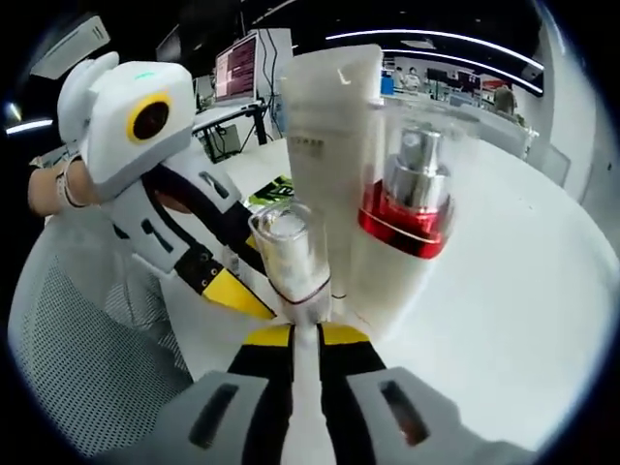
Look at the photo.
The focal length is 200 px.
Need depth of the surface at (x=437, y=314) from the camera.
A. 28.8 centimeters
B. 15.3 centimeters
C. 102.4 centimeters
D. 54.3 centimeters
B. 15.3 centimeters

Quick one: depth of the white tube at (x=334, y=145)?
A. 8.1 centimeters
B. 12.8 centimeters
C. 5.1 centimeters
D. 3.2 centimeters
A. 8.1 centimeters

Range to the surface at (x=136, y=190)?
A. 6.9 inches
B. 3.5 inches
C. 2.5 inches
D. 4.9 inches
B. 3.5 inches

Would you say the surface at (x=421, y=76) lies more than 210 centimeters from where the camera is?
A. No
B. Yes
B. Yes

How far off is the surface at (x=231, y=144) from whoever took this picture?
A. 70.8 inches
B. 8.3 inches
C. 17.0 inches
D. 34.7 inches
A. 70.8 inches

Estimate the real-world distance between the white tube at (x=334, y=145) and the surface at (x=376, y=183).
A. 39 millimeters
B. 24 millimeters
B. 24 millimeters

